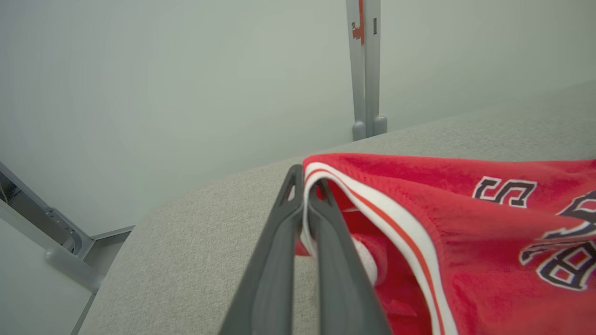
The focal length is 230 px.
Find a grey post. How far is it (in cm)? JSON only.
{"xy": [366, 70], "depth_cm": 59.3}
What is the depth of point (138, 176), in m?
0.647
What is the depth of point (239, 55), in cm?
52.1
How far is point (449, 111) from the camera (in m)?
0.702
